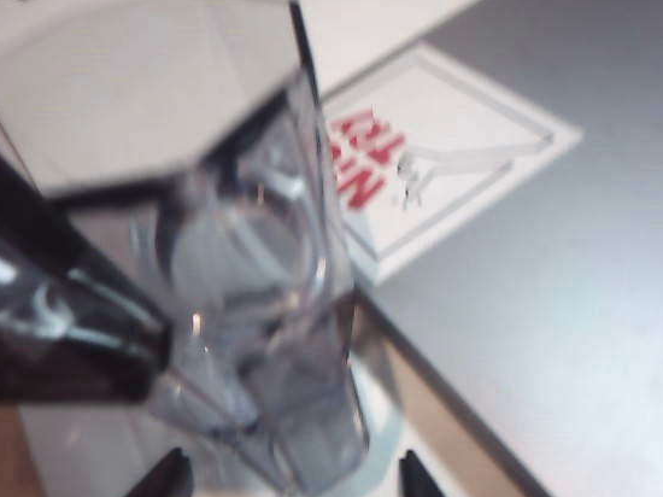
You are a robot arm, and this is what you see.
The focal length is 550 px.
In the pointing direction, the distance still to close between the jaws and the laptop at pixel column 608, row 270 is 7.1 centimetres.
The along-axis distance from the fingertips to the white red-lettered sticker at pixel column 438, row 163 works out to 12.4 centimetres.
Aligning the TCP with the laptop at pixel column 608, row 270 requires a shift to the right.
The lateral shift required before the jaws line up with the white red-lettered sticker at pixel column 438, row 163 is 3.9 centimetres right.
